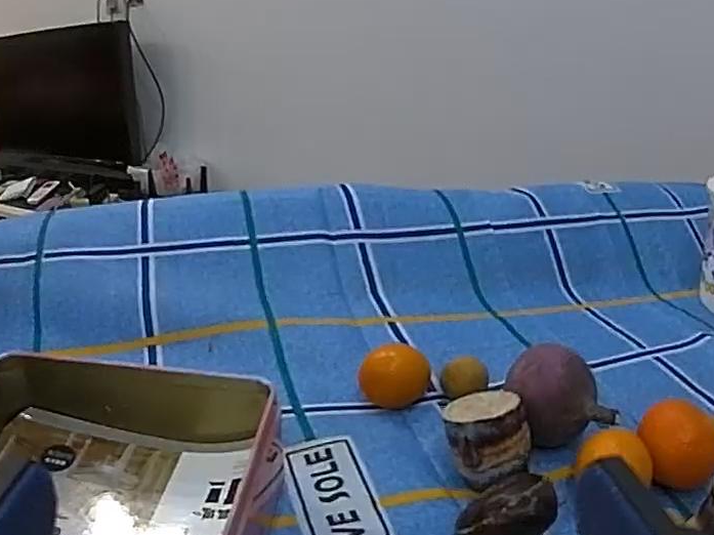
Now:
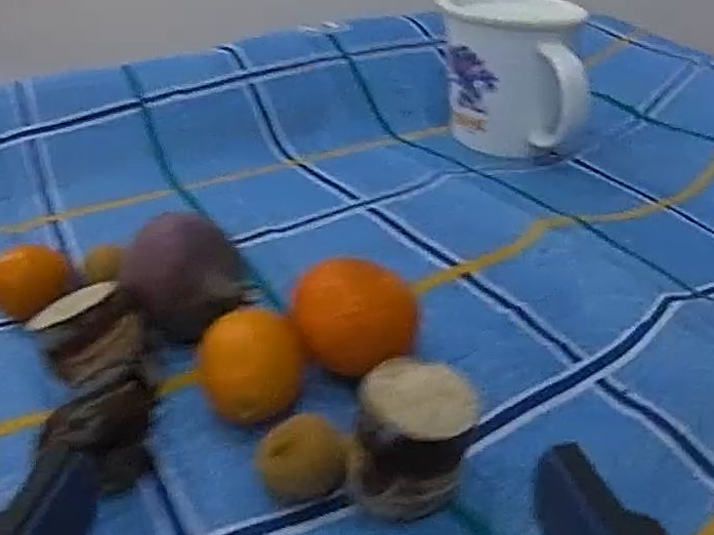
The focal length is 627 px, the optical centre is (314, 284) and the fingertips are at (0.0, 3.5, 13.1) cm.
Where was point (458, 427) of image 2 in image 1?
out of view
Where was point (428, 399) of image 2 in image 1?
out of view
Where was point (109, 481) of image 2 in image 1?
out of view
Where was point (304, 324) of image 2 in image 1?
[653, 445]
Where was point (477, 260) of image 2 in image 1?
out of view
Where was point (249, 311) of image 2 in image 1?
[612, 430]
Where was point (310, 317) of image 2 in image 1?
[658, 440]
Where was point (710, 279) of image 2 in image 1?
out of view
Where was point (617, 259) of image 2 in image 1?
out of view
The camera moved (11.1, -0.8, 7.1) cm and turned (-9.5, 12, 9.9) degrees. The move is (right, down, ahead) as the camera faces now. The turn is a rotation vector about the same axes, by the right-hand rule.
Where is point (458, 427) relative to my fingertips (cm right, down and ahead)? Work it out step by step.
In image 1: out of view, so can't triangulate
Estimated depth: about 16.8 cm
Right of the camera: about 4.0 cm
Down from the camera: about 4.0 cm
From the fingertips = (right, down, depth) - fingertips = (4.0, 4.0, 16.8) - (0.0, 3.5, 13.1) = (4.0, 0.5, 3.7) cm
Between the fingers? no
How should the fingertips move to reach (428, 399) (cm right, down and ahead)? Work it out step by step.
In image 1: out of view, so can't triangulate
Estimated depth: about 17.7 cm
Right of the camera = (x - centre x) * depth / focal length = (428 - 314) * 17.7 / 627 = 3.2 cm
Down from the camera = (y - centre y) * depth / focal length = (399 - 284) * 17.7 / 627 = 3.2 cm
From the fingertips = (right, down, depth) - fingertips = (3.2, 3.2, 17.7) - (0.0, 3.5, 13.1) = (3.2, -0.3, 4.6) cm
Between the fingers? no
